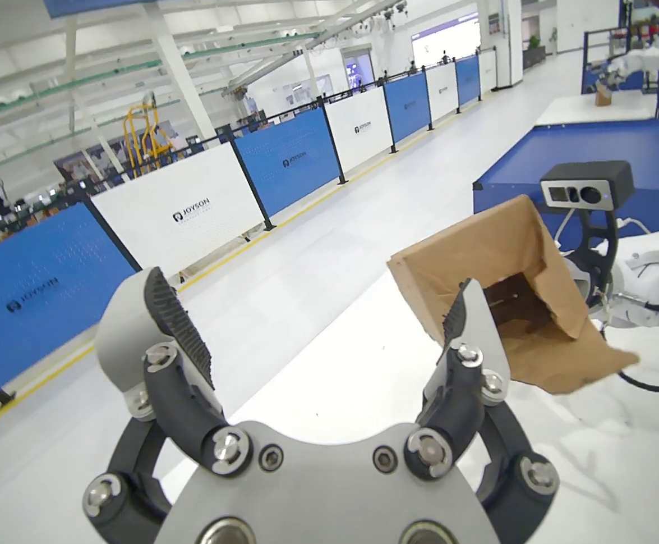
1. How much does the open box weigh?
I can't tell its weight from a photo.
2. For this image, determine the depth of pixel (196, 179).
103.3 inches
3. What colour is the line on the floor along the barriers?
Yellow
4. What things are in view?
Gripper, open cardboard box, camera on a mount, barrier panels, tables, yellow metal frame
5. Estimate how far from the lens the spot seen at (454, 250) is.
6.5 inches
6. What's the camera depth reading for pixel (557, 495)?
11.2 inches
